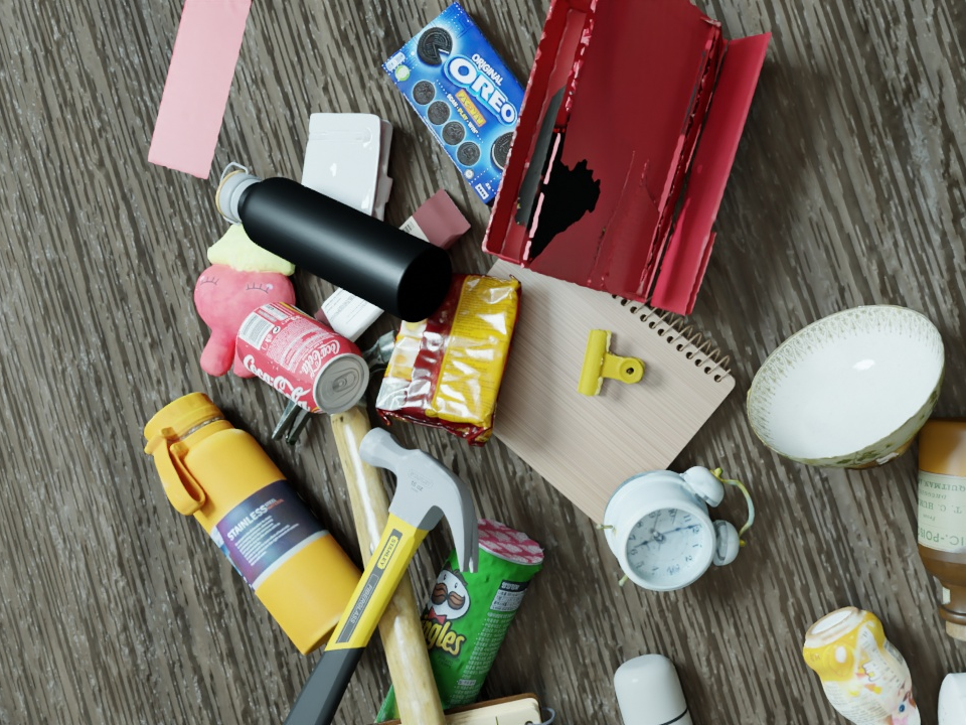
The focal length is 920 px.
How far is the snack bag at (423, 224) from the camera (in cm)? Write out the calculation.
Opposite edges: (332, 328), (456, 205)
Actual size across the view ~ 14.6 cm
Size in pixels = sqrt((456 - 332)**2 + (328 - 205)**2) = 175 px
Distance from the camera = focal length * actual size / size in pixels = 920 * 14.6 / 175 = 76.8 cm
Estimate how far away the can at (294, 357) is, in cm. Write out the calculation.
Opposite edges: (244, 319), (362, 397)
Actual size across the view ~ 11.4 cm
Size in pixels = sqrt((362 - 244)**2 + (397 - 319)**2) = 141 px
Distance from the camera = focal length * actual size / size in pixels = 920 * 11.4 / 141 = 74.4 cm
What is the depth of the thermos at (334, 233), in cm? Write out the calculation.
Opposite edges: (218, 188), (447, 293)
Actual size across the view ~ 20.0 cm
Size in pixels = sqrt((447 - 218)**2 + (293 - 188)**2) = 252 px
Distance from the camera = focal length * actual size / size in pixels = 920 * 20.0 / 252 = 73.0 cm
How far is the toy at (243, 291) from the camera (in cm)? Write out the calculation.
Opposite edges: (240, 225), (240, 377)
Actual size across the view ~ 13.0 cm
Size in pixels = 377 - 225 = 152 px
Distance from the camera = focal length * actual size / size in pixels = 920 * 13.0 / 152 = 78.7 cm
